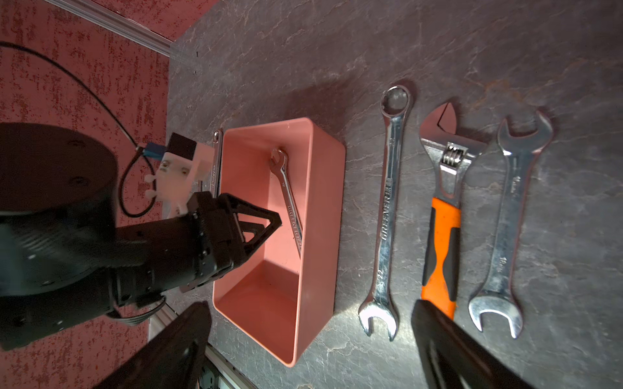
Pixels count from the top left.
Looking at this photo, what's the depth of point x=226, y=231, in centimetres? Just the number.
19.4

Depth reading at point x=279, y=318, in centimetres? Just the number.
28.8

Is the gap between the camera and point x=280, y=196 smaller than 80 cm? Yes or no?
Yes

Of point x=341, y=18 and point x=59, y=324, which has the smaller depth?
point x=59, y=324

Is point x=345, y=136 less than 20 cm from the camera? Yes or no?
No

How far back from the lens is point x=455, y=247, in centimetres? Just the number.
20.0

Judging from the image, how far is point x=345, y=136 from point x=455, y=247, in centimetres? Just the number.
16.6

